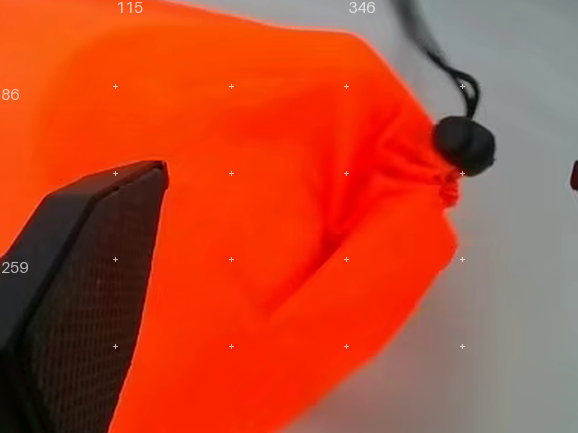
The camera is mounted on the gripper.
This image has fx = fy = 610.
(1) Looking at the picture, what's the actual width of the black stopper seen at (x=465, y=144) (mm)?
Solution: About 17mm
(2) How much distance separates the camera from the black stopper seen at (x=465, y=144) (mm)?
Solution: About 151mm
